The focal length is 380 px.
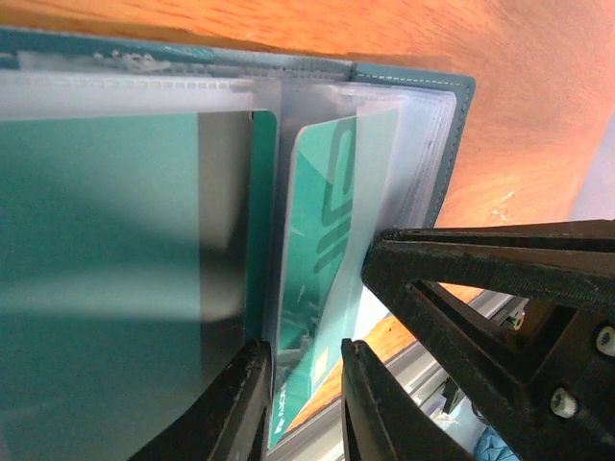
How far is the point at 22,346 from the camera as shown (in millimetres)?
63

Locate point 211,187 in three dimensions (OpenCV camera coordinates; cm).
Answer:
(-1.9, -0.8, 7.8)

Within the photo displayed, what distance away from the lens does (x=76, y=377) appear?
7.3 cm

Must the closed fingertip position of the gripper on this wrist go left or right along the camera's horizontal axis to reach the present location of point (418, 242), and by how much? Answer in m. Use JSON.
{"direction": "right", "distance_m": 0.034}

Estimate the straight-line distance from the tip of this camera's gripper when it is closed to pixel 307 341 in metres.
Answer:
0.010

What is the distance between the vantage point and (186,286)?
0.083 m

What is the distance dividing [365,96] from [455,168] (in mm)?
100

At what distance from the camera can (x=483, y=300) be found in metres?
0.300

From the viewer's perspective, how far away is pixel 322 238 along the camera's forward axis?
9.3 cm

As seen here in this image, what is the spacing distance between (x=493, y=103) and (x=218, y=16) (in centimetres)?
15.8

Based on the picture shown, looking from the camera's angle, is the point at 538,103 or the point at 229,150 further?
the point at 538,103

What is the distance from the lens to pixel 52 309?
0.064 metres

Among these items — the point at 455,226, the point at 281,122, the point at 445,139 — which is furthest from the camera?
the point at 455,226

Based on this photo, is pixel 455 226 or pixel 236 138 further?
pixel 455 226

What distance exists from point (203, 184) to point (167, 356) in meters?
0.042

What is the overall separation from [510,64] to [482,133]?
0.113 feet

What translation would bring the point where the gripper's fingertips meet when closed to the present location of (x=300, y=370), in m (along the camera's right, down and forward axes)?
(-0.002, 0.007, 0.012)

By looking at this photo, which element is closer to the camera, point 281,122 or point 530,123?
point 281,122

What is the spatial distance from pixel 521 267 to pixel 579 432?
4.3cm

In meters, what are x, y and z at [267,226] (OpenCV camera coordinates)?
(-0.009, 0.000, 0.093)

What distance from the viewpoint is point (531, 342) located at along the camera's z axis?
12.3cm

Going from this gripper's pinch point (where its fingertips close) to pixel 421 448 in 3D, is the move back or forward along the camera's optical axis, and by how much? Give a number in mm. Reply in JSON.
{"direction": "back", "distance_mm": 43}

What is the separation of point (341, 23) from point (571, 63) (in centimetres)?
25.2

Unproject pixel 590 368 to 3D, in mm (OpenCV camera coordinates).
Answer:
(71, 35, 93)

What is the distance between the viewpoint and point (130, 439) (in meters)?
0.089

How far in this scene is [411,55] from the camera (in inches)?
4.65

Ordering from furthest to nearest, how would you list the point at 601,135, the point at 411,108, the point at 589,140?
the point at 601,135, the point at 589,140, the point at 411,108
